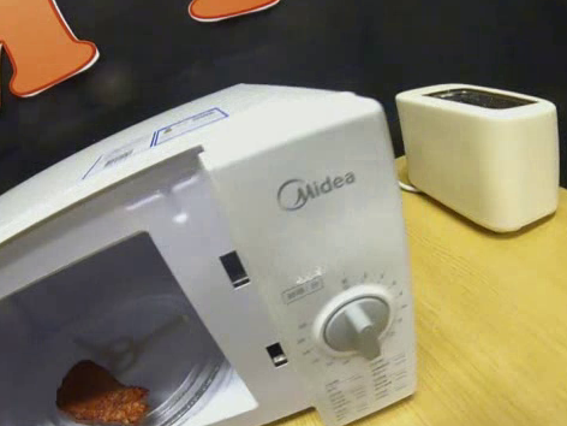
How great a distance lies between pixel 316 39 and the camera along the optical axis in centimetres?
56.0

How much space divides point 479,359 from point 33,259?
1.084ft

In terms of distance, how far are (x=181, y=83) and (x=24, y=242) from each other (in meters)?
0.452

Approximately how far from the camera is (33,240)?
143mm

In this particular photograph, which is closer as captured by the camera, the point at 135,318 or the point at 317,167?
the point at 317,167

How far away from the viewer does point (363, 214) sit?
0.538 feet

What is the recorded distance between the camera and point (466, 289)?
1.153ft

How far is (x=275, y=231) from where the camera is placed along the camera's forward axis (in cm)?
15.3

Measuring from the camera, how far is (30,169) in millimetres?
496

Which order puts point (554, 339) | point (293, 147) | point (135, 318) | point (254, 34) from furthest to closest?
point (254, 34) → point (135, 318) → point (554, 339) → point (293, 147)

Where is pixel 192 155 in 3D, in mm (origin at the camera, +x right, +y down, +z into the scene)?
(-36, -27, 150)

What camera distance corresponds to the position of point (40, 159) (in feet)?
1.628

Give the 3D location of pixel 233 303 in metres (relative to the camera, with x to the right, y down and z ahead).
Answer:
(-0.025, 0.052, 0.187)

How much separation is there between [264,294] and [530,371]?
0.814 feet

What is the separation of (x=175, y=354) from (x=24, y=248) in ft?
0.684

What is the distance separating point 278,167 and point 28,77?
1.699 ft

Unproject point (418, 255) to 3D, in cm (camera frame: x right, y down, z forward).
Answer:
(15.7, 5.1, 42.2)

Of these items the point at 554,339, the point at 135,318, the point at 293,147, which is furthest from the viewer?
the point at 135,318

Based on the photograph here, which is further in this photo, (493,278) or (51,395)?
(493,278)

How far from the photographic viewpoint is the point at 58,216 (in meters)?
0.143

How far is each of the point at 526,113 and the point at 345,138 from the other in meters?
0.303

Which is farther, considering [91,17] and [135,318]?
[91,17]

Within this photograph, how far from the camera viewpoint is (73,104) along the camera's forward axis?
0.483 m
